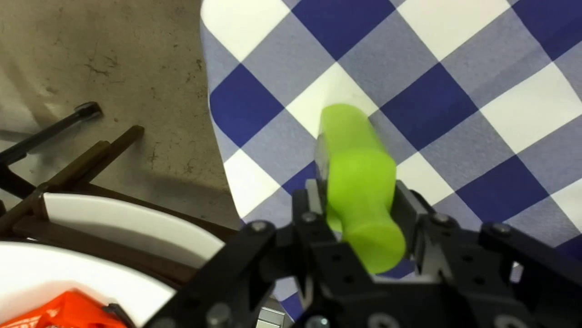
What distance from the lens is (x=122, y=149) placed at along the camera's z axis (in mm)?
935

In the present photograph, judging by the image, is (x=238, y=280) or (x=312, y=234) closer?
(x=238, y=280)

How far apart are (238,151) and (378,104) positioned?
0.101 m

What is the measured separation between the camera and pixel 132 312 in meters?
0.563

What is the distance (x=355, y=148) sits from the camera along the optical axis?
0.149 m

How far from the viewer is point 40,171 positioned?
1.170 metres

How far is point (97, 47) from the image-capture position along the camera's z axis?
0.946 m

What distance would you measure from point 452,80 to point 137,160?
3.516 feet

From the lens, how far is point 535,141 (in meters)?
0.210

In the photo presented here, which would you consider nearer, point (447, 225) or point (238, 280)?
point (238, 280)

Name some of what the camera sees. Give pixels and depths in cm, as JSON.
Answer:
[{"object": "bottle", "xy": [361, 177], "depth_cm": 14.4}]

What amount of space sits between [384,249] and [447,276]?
34 mm

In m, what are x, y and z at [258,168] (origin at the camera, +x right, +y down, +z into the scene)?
(-0.024, 0.003, 0.243)

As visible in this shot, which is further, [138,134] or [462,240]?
[138,134]

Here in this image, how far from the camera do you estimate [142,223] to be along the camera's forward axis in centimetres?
71.8

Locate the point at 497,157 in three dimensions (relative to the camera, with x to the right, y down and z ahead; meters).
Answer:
(0.134, -0.005, 0.217)

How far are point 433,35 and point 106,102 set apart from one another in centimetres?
105.2

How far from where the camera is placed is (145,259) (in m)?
0.687
